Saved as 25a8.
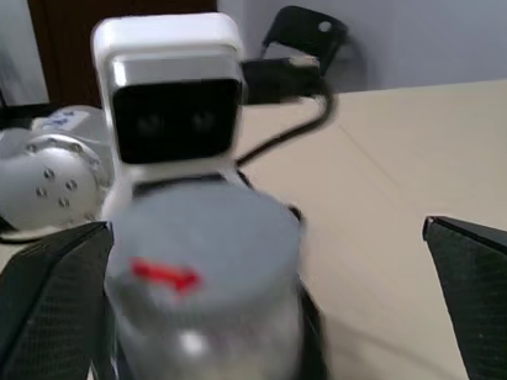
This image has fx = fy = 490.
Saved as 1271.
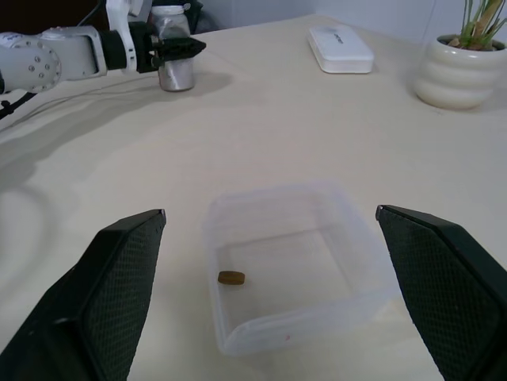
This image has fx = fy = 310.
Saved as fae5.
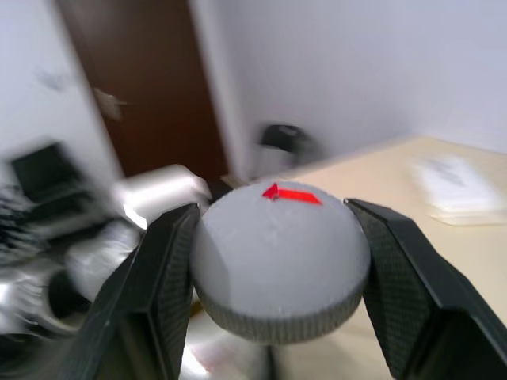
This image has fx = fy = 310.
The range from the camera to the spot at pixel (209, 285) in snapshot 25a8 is 9.0 centimeters.
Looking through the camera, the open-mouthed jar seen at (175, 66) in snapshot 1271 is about 44.3 centimeters away.
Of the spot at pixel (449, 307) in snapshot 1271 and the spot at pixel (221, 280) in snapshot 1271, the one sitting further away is the spot at pixel (221, 280) in snapshot 1271.
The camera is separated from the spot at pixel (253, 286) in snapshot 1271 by 22.0 centimeters.
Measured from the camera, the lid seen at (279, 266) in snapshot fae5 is 7.4 centimeters away.
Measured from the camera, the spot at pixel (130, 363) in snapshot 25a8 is 10.6 centimeters away.
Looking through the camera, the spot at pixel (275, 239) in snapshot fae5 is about 7.9 centimeters away.
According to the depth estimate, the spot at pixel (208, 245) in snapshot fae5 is 8.2 centimeters from the camera.
